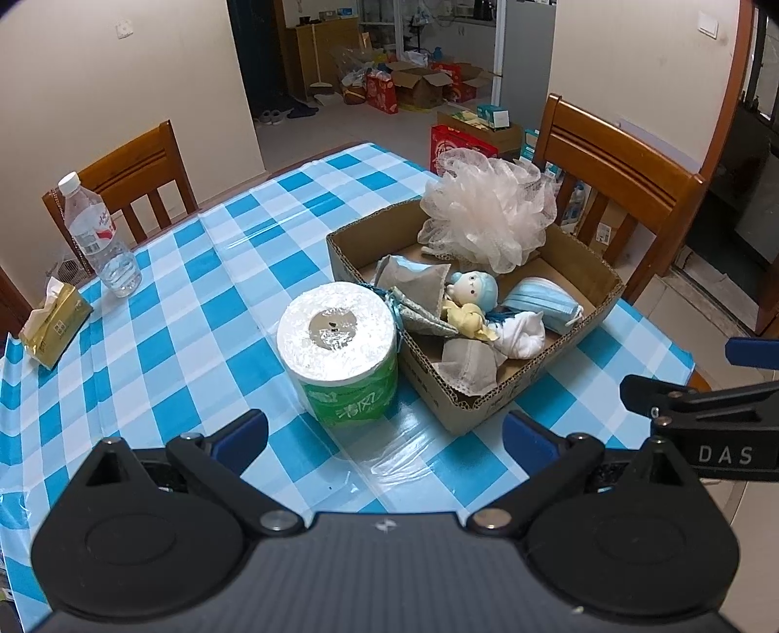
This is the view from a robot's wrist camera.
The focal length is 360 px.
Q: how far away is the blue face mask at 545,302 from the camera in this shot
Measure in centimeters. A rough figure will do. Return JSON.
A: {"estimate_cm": 37}
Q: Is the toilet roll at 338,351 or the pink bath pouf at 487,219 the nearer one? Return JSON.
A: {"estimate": "toilet roll"}
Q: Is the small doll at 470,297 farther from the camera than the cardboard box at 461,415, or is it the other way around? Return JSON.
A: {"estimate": "small doll"}
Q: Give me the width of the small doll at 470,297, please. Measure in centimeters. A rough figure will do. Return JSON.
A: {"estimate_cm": 4}
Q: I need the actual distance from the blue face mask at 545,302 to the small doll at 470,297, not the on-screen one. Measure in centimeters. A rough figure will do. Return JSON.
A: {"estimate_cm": 9}
